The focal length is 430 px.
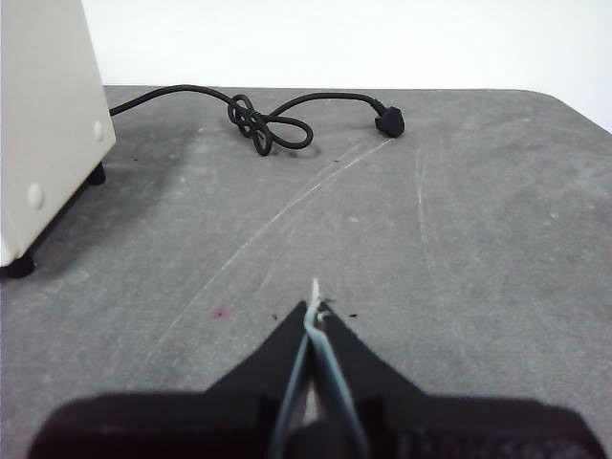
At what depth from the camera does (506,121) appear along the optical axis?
1.944 feet

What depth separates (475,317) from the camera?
28.6 centimetres

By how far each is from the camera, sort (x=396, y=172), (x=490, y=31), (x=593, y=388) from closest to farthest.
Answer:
(x=593, y=388)
(x=396, y=172)
(x=490, y=31)

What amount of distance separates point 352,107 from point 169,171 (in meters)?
0.302

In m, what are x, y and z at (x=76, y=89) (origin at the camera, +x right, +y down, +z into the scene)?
(-0.199, -0.117, 0.363)

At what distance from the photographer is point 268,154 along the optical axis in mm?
497

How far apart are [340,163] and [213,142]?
161 millimetres

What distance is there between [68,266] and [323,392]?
0.287 metres

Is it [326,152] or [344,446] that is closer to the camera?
[344,446]

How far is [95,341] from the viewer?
0.265 m

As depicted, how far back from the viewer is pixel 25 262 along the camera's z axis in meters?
0.308

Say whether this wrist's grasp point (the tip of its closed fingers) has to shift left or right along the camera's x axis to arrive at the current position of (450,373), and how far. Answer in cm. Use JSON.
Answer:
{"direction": "right", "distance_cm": 7.9}

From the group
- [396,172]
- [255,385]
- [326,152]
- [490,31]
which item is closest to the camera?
[255,385]

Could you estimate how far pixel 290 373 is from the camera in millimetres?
85

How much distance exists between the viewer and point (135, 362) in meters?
0.252

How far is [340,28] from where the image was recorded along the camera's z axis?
0.659 m

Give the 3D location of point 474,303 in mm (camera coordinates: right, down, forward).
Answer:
(111, 52, 298)

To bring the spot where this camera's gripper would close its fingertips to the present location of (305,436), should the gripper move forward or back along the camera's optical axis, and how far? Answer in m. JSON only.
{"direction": "forward", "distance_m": 0.026}

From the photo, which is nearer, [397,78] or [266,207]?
[266,207]

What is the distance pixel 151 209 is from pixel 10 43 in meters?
0.162

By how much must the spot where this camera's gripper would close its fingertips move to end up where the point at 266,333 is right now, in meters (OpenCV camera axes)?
(-0.030, 0.041, 0.139)

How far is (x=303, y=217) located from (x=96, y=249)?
170 millimetres

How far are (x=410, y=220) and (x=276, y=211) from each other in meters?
0.121

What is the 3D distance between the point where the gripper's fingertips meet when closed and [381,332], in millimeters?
153

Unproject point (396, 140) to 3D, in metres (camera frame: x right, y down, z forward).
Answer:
(0.103, -0.110, 0.539)

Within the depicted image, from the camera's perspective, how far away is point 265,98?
0.665m

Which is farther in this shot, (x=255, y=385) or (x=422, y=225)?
(x=422, y=225)
